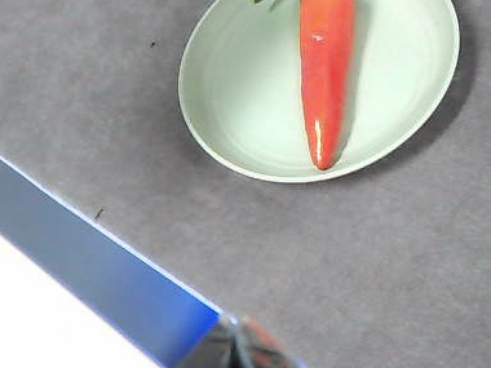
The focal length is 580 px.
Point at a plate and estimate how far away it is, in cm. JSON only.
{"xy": [240, 103], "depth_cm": 44.4}
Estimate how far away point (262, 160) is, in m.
0.414
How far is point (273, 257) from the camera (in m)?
0.388
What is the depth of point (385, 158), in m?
0.390
